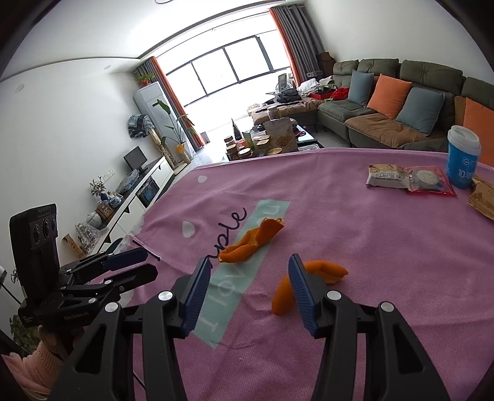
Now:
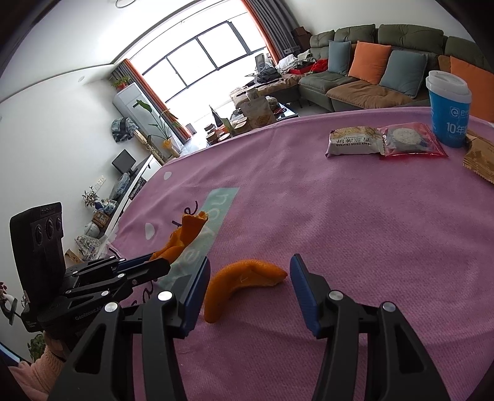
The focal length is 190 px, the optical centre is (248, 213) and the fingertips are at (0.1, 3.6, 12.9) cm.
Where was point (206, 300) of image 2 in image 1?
[275, 295]
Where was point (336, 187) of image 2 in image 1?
[377, 211]
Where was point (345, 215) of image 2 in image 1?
[384, 233]
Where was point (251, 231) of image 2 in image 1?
[308, 240]
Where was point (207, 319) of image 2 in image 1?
[276, 312]
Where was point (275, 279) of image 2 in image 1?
[337, 277]
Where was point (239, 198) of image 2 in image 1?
[292, 210]
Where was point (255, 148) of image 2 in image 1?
[301, 168]
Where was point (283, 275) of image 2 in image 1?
[343, 275]
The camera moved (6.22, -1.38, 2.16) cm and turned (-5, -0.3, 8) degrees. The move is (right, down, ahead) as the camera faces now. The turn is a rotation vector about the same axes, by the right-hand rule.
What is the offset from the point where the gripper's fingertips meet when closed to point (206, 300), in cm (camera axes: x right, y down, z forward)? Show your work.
In image 1: (275, 295)
Lens distortion: too large to triangulate
Depth: about 11.9 cm
Right of the camera: about -2.9 cm
Down from the camera: about 6.0 cm
From the fingertips = (right, down, depth) - fingertips = (-2.9, 6.0, 11.9) - (0.1, 3.6, 12.9) = (-3.0, 2.4, -1.0) cm
Between the fingers? no
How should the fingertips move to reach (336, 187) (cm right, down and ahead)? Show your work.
In image 1: (377, 211)
Lens distortion: too large to triangulate
Depth: about 14.9 cm
Right of the camera: about 7.5 cm
Down from the camera: about -2.3 cm
From the fingertips = (right, down, depth) - fingertips = (7.5, -2.3, 14.9) - (0.1, 3.6, 12.9) = (7.4, -5.9, 2.0) cm
Between the fingers? no
